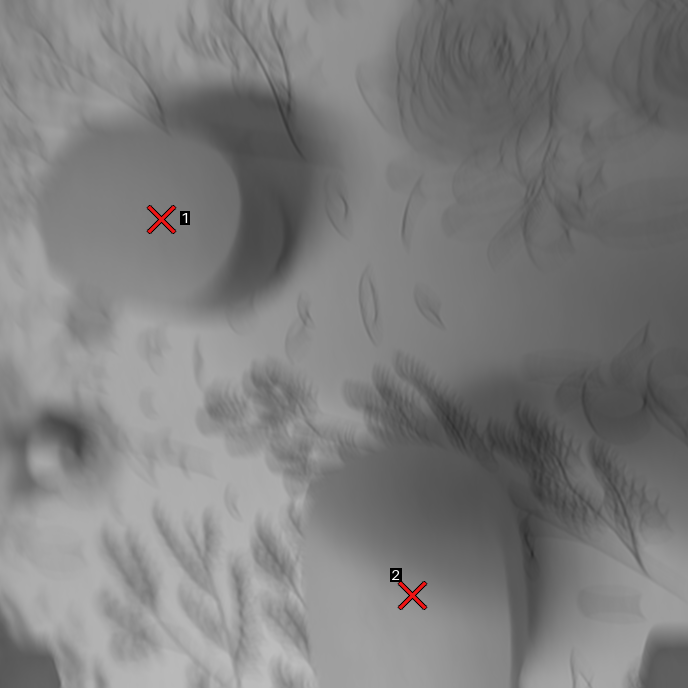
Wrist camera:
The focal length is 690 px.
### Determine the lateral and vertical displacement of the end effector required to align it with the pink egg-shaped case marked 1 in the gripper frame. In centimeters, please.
4.0 cm to the left and 4.7 cm up in the gripper's own frame.

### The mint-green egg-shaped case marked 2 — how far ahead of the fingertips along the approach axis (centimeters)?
2.6 cm in the pointing direction.

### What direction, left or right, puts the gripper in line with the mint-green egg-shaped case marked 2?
My answer: right.

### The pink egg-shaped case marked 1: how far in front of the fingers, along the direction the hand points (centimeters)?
Something like 8.2 cm.

